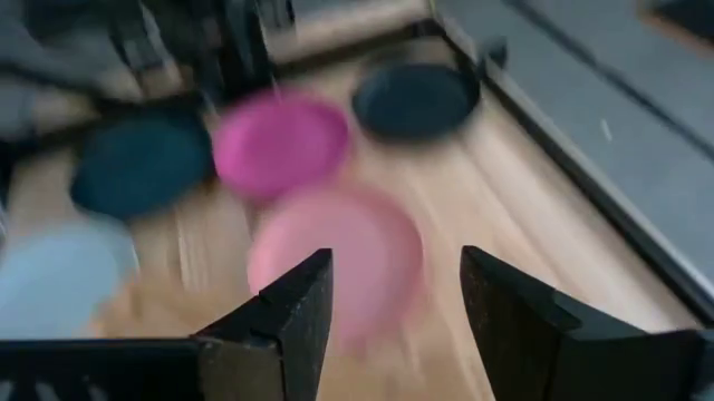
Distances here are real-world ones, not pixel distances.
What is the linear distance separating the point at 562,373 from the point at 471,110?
1.694ft

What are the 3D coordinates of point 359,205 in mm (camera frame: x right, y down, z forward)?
(-6, 6, 473)

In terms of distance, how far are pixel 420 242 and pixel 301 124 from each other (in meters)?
0.261

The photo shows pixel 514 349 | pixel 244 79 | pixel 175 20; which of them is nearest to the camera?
pixel 514 349

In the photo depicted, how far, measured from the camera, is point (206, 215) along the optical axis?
0.477 meters

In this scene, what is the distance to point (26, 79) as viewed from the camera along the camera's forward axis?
1.548 ft

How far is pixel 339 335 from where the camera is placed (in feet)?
1.222

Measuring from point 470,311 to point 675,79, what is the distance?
2.390 m

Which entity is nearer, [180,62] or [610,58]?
[180,62]

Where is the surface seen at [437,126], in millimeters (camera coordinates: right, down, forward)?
(108, -109, 531)

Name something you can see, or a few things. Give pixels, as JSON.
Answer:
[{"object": "light pink plate", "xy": [339, 267]}]

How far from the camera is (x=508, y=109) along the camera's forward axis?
54.5cm

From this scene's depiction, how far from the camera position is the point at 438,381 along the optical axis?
0.352 meters

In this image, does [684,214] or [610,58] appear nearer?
[684,214]

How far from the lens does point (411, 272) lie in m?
0.417

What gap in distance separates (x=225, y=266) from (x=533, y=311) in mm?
422

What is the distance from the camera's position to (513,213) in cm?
45.0

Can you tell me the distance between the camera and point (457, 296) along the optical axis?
0.398 m
